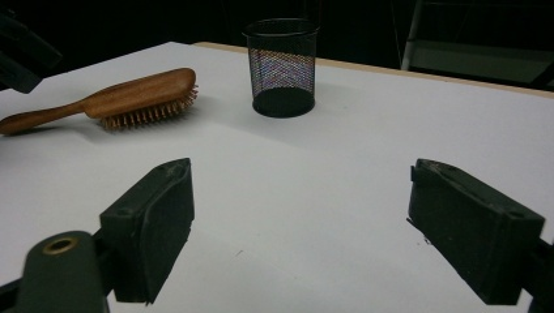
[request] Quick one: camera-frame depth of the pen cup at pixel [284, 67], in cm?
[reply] 31.2 centimetres.
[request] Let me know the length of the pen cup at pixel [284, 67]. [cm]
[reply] 12.4 centimetres.
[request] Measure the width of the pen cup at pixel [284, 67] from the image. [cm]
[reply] 7.4 centimetres.
